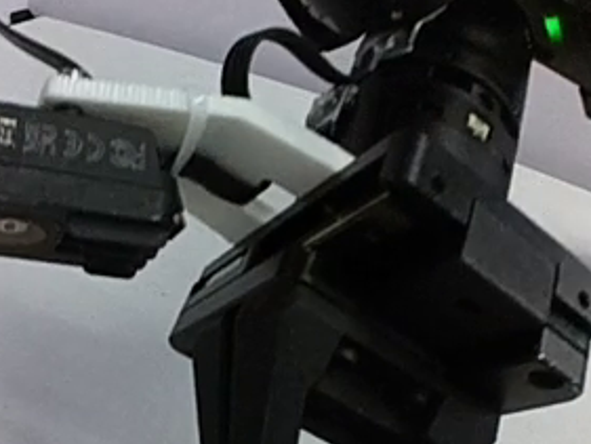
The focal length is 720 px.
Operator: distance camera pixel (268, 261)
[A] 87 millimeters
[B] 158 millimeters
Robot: B
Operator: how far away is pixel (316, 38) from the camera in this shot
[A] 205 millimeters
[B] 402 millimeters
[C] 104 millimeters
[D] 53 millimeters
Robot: A
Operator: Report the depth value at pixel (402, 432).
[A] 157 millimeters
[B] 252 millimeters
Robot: A
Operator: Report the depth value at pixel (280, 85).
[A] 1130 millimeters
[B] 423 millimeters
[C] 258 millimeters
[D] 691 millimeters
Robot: D
